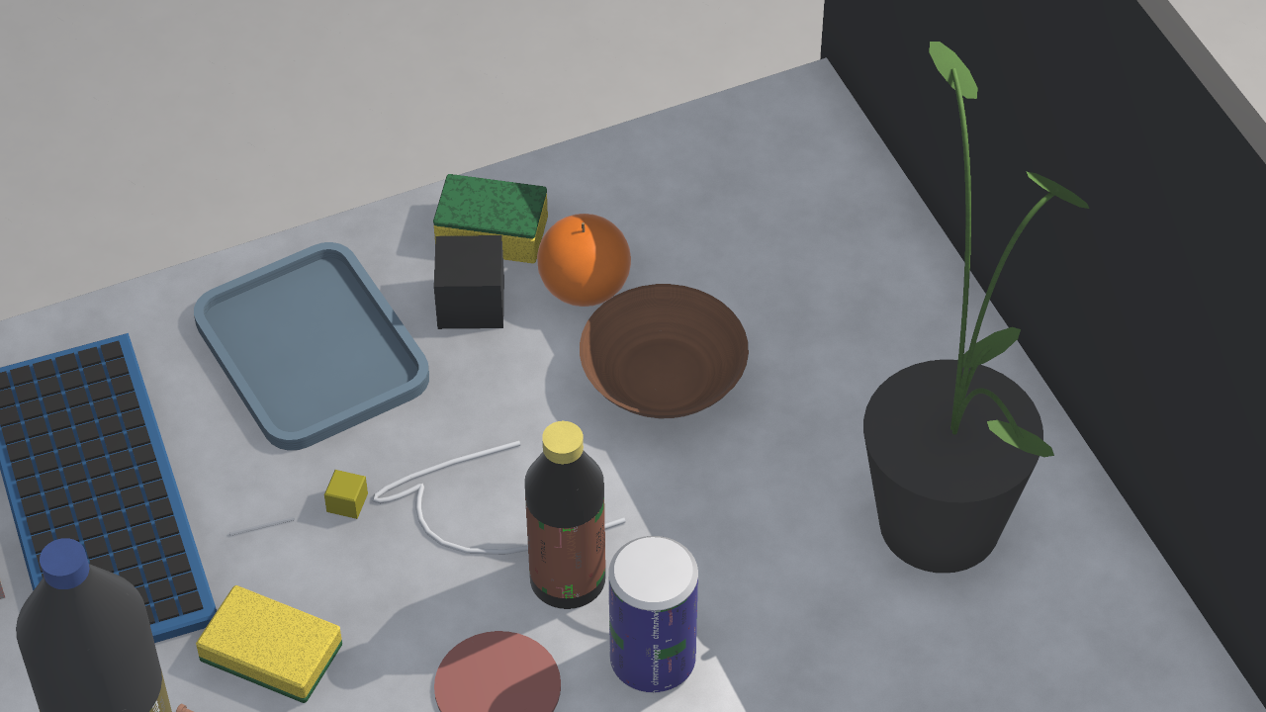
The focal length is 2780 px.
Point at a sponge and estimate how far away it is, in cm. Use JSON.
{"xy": [494, 214], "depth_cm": 236.9}
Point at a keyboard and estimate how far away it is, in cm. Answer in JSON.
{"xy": [100, 478], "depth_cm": 222.3}
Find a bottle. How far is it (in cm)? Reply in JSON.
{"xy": [565, 520], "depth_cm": 207.1}
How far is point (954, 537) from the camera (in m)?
2.13
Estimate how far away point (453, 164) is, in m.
3.40
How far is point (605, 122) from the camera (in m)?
3.44
